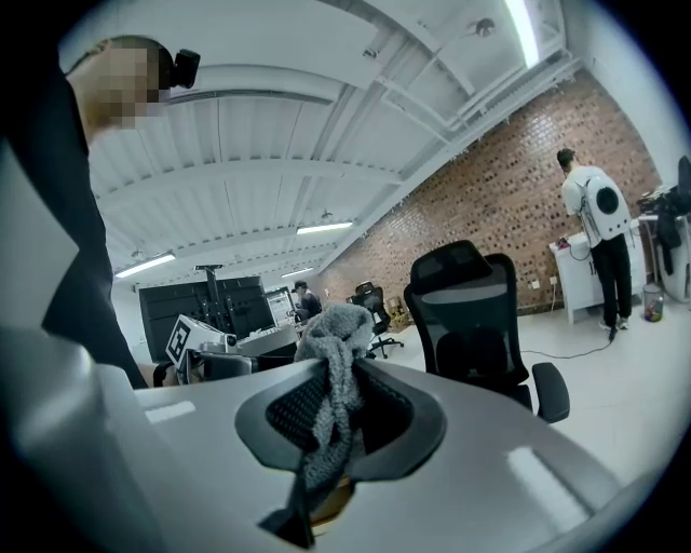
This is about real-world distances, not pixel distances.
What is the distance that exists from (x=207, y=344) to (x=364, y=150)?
102.12 inches

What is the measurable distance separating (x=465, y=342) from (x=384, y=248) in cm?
313.3

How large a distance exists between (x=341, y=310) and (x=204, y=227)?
315.4 centimetres

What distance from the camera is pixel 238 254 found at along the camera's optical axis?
134.43 inches

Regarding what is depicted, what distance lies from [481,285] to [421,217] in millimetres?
2512

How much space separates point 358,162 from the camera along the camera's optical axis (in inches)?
84.38

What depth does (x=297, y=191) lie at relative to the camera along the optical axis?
7.617 ft

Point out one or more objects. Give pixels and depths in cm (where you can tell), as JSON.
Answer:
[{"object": "cloth", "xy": [333, 373]}, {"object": "chair", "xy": [475, 319], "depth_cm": 57.4}]

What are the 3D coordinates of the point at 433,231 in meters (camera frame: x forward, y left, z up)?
(2.554, -1.498, 0.790)

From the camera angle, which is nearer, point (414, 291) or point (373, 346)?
point (414, 291)

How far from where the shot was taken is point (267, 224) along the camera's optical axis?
9.252 ft

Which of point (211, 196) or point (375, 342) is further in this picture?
point (375, 342)

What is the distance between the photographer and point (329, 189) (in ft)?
8.336

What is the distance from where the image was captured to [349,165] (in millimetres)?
2109

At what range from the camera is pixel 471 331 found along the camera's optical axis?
0.585 meters

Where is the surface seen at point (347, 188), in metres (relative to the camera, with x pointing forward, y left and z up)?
(2.660, -0.018, 1.567)

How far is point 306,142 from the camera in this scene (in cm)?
152.8

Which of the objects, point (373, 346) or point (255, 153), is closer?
point (255, 153)
